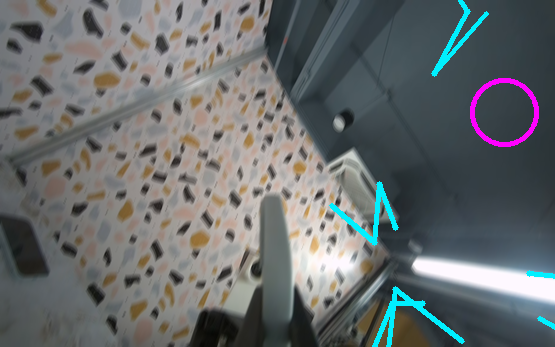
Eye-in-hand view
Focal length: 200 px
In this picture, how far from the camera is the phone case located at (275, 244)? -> approx. 7.8 centimeters
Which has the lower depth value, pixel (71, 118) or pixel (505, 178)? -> pixel (71, 118)
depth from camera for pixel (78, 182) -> approx. 63.7 centimeters
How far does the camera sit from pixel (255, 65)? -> approx. 91.9 centimeters
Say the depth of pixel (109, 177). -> approx. 66.7 centimeters
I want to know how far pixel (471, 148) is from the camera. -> approx. 211.9 centimeters
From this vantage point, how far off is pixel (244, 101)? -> approx. 88.4 centimeters
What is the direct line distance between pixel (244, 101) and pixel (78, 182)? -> approx. 64.2 centimeters
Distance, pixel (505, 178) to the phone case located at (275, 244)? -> approx. 291.9 centimeters
